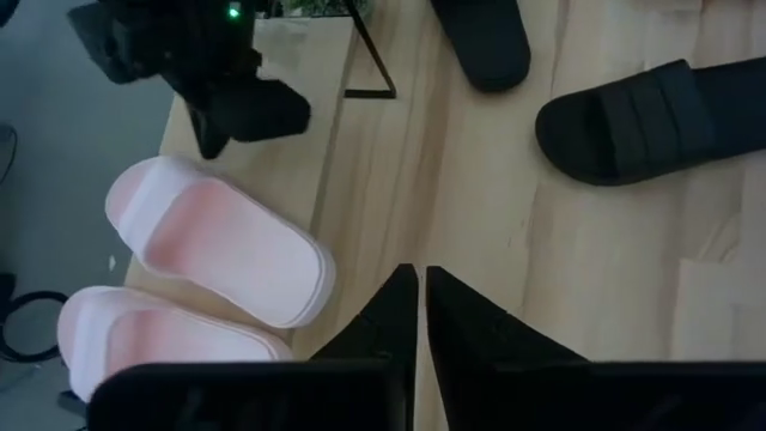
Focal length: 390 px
Question: The pink slide near column 204, row 235 width?
Answer: around 8.4 centimeters

Question: Depth reading at the black slide near column 628, row 131?
Answer: around 36.3 centimeters

